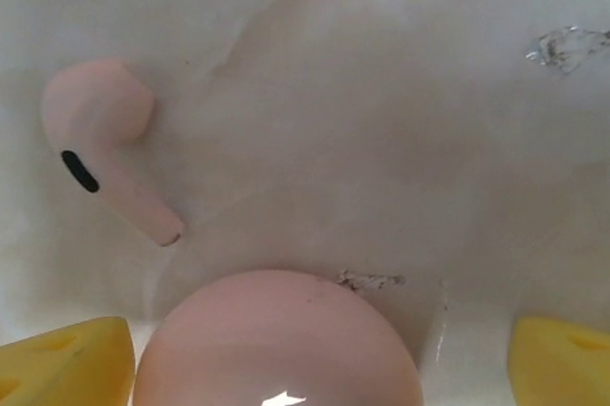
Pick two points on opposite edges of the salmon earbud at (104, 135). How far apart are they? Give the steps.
Real size ≈ 2.5 cm
Opposite edges: (88, 63), (123, 217)
Size in pixels = √((123 − 88)² + (217 − 63)²) = 158 px
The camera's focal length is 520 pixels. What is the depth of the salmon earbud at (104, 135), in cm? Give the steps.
Depth = focal length × real size ÷ size in pixels = 520 × 2.5 ÷ 158 = 8.2 cm
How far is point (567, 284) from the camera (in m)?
0.088
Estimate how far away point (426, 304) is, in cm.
9.2
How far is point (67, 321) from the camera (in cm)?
10.3
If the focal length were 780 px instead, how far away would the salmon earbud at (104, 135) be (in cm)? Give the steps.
Depth = focal length × real size ÷ size in pixels = 780 × 2.5 ÷ 158 = 12.3 cm
